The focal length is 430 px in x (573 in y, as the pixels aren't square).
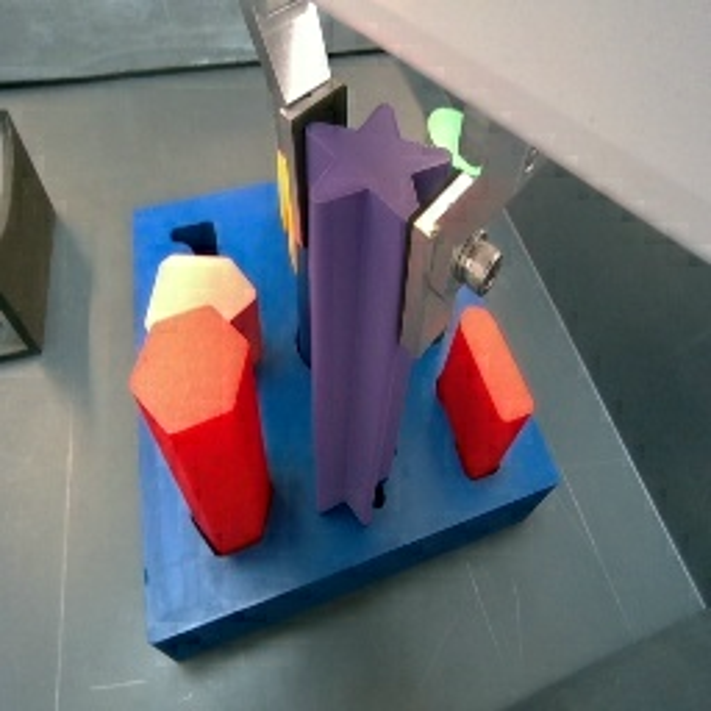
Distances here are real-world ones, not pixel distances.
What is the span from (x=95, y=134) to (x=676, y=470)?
54.0 cm

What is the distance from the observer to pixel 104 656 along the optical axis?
23.9cm

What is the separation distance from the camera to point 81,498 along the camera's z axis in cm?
27.5

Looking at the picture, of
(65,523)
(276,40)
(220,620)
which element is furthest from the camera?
(65,523)

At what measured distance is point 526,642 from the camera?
0.842ft

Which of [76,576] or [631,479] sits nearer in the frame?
[76,576]

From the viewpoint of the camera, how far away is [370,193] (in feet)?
0.392

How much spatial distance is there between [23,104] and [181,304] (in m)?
0.373

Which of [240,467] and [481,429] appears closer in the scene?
[240,467]

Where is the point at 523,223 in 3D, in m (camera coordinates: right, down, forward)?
(0.163, -0.092, 0.400)

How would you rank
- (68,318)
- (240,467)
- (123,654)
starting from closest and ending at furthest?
(240,467)
(123,654)
(68,318)

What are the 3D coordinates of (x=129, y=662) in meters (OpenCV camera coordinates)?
(-0.121, 0.128, 0.239)

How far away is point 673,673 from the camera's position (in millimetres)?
235

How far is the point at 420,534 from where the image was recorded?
231 millimetres

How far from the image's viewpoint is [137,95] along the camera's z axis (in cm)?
45.9

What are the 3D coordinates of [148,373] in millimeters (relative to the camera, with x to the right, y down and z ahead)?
(-67, 5, 146)

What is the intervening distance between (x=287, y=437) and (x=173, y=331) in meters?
0.108

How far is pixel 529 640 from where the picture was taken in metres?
0.257

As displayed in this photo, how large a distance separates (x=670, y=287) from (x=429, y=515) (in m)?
0.204

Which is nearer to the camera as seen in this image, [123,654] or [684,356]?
[123,654]

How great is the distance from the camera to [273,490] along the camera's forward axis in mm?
235

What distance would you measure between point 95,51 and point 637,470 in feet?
1.921

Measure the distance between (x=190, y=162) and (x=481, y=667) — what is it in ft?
1.309
